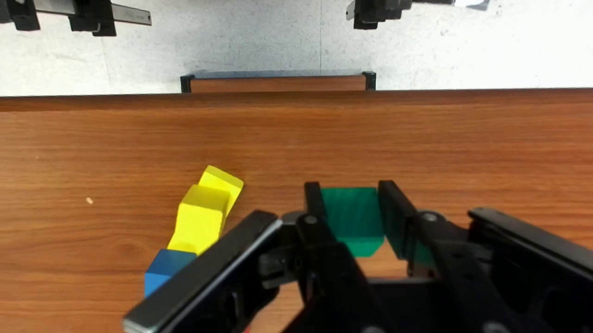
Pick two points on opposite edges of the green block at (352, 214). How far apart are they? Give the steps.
Physical size ≈ 3.6 cm
Opposite edges: (348, 188), (359, 257)
Size in the image = √((359 − 348)² + (257 − 188)²) = 70 px
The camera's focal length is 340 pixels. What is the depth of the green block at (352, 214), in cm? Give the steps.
Depth = focal length × physical size / size in the image = 340 × 3.6 / 70 = 17.5 cm
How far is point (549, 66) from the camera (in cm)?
88.6
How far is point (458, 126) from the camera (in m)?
0.24
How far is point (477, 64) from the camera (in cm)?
89.2
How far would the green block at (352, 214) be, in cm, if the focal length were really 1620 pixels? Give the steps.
Depth = focal length × physical size / size in the image = 1620 × 3.6 / 70 = 83.3 cm
